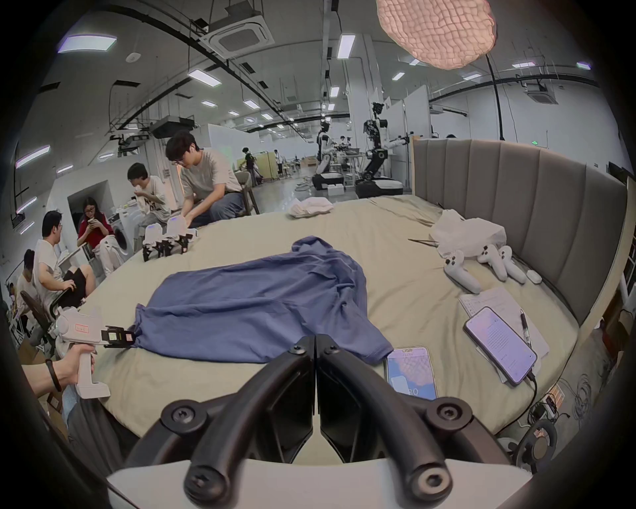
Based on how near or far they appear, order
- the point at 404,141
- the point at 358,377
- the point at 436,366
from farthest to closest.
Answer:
the point at 404,141 → the point at 436,366 → the point at 358,377

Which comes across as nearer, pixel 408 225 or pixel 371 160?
pixel 408 225

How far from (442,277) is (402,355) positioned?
9.70 inches

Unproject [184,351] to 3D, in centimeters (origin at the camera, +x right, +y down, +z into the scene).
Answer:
(-27.2, 19.7, 28.8)

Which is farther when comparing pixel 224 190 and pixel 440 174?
pixel 224 190

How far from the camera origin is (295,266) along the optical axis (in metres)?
0.505

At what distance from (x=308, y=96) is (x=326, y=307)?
827.4 cm

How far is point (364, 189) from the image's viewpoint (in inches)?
98.98

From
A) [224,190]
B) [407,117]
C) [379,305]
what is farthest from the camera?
[407,117]

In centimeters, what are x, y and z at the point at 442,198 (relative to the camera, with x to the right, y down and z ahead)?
(60.7, -27.6, 77.0)

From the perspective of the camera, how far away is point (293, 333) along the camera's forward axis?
31.7 cm

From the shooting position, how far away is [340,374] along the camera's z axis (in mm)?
68

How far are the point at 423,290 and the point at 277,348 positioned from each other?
32.4 centimetres

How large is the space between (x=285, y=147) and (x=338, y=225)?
7050 millimetres

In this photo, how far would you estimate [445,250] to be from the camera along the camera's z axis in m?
0.471

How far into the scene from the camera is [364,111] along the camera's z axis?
4.539 m

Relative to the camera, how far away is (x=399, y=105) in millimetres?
2537

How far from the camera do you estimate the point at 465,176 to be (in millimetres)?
569

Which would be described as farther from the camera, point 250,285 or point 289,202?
point 289,202

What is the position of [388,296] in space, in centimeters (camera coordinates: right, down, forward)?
(15.0, 8.8, 37.8)

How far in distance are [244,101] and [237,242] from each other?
25.244ft

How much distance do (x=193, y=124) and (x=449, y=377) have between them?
8.550 meters

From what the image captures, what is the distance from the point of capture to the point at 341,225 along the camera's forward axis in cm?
75.3
